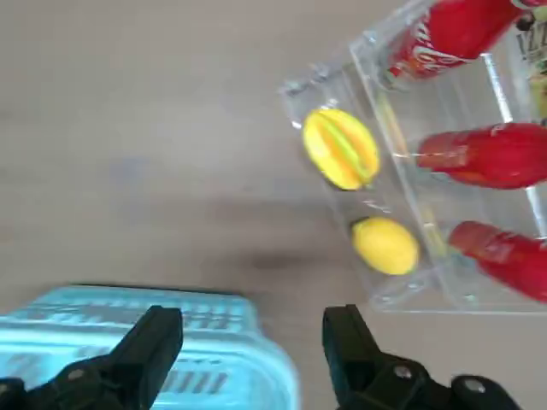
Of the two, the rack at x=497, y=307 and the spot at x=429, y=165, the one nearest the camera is the spot at x=429, y=165.
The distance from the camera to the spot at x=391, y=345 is 18 inches.
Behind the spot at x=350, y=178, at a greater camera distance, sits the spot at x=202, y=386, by 3 inches.
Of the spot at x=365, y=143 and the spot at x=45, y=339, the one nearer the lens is the spot at x=45, y=339.
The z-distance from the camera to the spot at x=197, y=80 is 16 inches.
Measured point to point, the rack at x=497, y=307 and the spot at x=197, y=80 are 20 inches apart.
